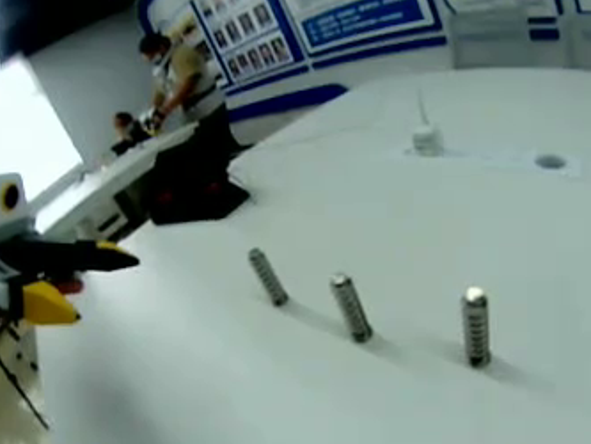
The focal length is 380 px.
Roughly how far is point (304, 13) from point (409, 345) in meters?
2.836

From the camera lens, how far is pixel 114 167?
7.425ft

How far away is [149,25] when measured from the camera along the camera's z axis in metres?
3.977

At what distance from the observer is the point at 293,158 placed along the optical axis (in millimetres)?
700

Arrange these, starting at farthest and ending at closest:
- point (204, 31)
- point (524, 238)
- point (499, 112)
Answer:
point (204, 31) > point (499, 112) > point (524, 238)

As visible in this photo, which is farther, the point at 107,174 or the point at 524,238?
the point at 107,174

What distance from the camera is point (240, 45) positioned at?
10.558 feet

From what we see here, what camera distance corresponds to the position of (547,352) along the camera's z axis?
0.185 metres

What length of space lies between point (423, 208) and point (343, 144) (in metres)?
0.312

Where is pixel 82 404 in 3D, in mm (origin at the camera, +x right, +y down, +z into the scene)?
(-236, 186, 322)

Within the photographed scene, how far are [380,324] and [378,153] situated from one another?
355 mm

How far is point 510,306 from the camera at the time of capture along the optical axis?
0.230 meters

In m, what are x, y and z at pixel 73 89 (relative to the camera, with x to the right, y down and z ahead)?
(-2.586, -1.682, 3.675)

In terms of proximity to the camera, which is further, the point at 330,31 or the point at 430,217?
the point at 330,31

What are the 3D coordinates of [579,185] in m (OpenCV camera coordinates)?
(0.297, -0.054, 0.312)

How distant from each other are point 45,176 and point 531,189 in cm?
449.9

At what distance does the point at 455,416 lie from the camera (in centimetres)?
17.9

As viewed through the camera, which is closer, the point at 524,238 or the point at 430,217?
the point at 524,238

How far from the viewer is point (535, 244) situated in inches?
10.69

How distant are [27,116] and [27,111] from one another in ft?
0.212

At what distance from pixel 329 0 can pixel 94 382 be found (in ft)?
8.751

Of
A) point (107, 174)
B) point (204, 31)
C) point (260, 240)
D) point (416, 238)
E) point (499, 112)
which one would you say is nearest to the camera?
point (416, 238)

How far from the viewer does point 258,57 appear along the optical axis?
3.164 metres
